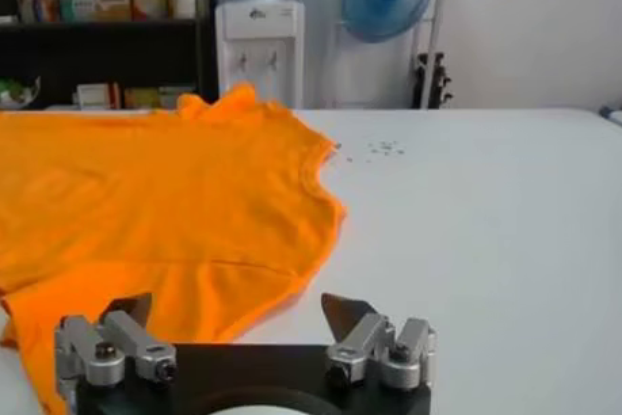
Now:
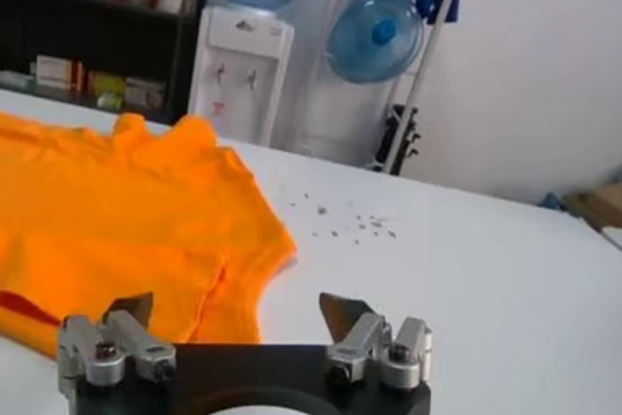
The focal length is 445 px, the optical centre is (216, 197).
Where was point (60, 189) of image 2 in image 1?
[126, 166]
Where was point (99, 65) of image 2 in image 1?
[132, 82]
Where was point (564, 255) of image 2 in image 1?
[565, 140]
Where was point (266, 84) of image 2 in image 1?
[288, 63]
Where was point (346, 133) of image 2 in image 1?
[376, 94]
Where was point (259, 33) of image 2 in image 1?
[272, 16]
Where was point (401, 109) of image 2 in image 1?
[425, 57]
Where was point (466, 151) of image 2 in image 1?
[504, 84]
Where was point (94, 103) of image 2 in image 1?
hidden
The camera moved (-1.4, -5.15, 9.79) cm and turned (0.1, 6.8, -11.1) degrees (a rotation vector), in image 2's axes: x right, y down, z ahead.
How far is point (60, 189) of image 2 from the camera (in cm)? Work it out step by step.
Match in image 1: (126, 166)
Lens distortion: small
With the camera's turn undone = (126, 166) rotated by (-0.1, -6.8, 11.1) degrees = (78, 143)
Parallax in y = 143 - 189 = -46 px
Pixels from centre = 143 - 197 = -54 px
Depth = (focal length * move down - pixels from centre * move ahead) / parallax = (445 * (-5.15) - (-54) * 9.79) / (-46) = (-2291.75 - (-528.66)) / (-46) = -1763.09 / (-46) = 38.3 cm
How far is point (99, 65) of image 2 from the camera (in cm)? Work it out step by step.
Match in image 1: (132, 82)
Lens distortion: small
With the camera's turn undone = (132, 82) rotated by (-0.1, -6.8, 11.1) degrees = (101, 60)
Parallax in y = 60 - 65 = -5 px, too small to triangulate
Estimated depth ~ 183.9 cm
